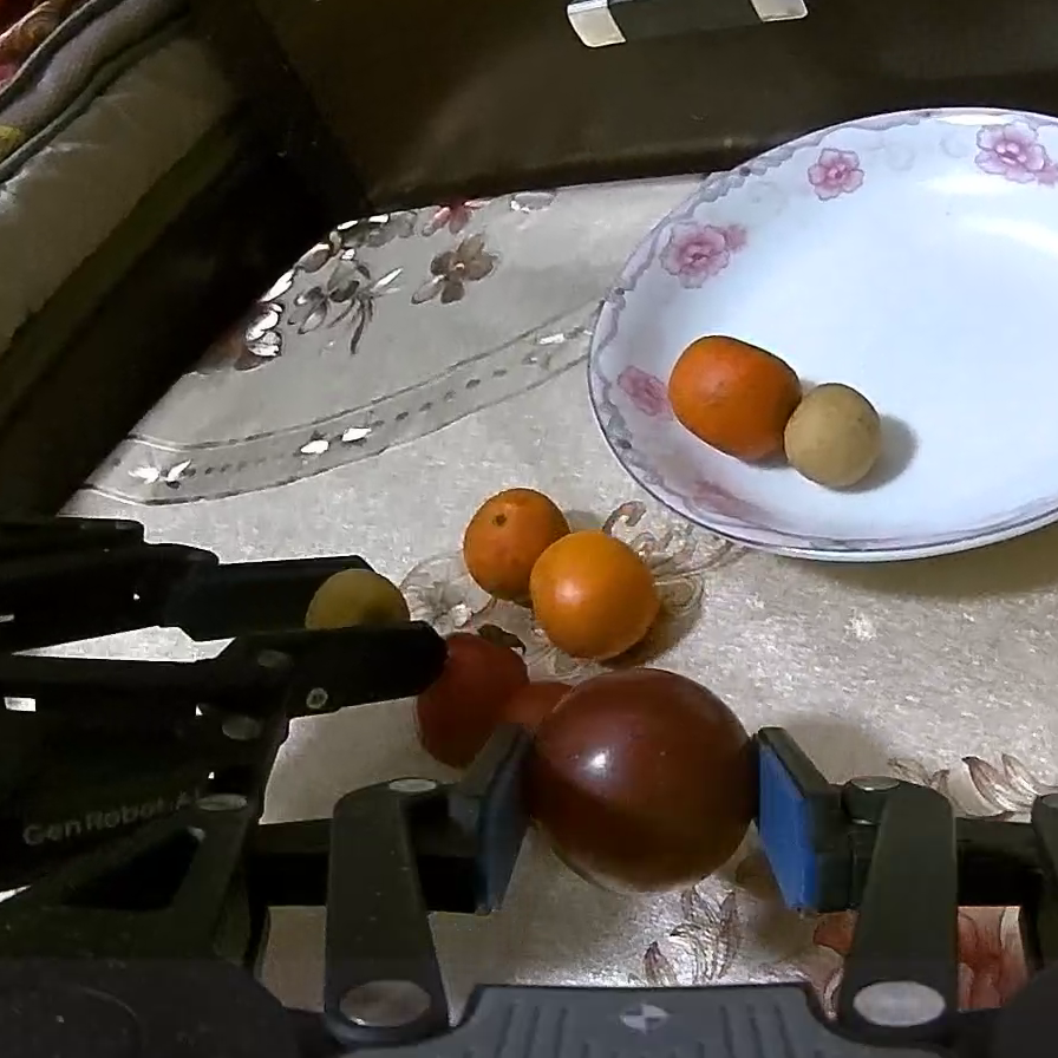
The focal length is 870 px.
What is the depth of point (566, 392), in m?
0.299
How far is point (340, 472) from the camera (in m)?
0.319
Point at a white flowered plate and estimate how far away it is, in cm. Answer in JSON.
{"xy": [1021, 291], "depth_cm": 24.0}
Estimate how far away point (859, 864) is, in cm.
9.1
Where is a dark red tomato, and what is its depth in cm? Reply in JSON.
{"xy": [457, 712], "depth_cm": 21.0}
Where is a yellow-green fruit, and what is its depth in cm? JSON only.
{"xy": [831, 441], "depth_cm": 21.2}
